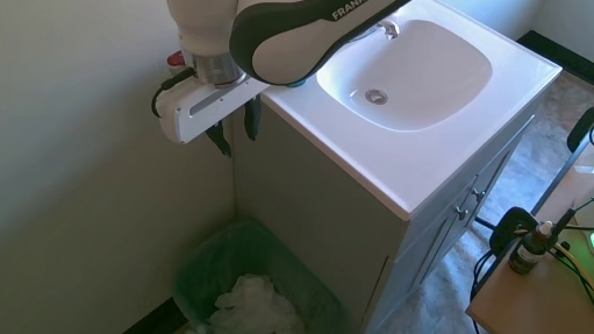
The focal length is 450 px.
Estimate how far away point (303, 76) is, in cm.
48.2
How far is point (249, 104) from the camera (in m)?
0.686
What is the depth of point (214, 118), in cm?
63.2
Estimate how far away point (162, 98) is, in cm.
56.3
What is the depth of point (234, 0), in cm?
52.0
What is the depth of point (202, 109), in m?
0.607
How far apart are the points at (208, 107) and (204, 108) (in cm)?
0.7
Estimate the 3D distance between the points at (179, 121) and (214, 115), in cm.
5.5
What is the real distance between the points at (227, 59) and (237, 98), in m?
0.099
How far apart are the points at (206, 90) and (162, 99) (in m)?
0.056
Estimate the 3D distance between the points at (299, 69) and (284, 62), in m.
0.019
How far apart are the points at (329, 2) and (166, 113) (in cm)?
27.3
